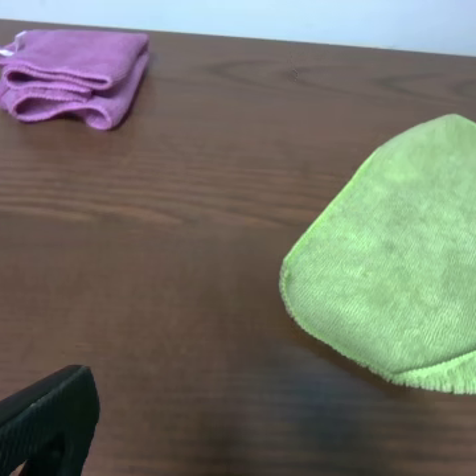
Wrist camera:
jaw tip to the cloth at <73, 70> distance: 37.3 centimetres
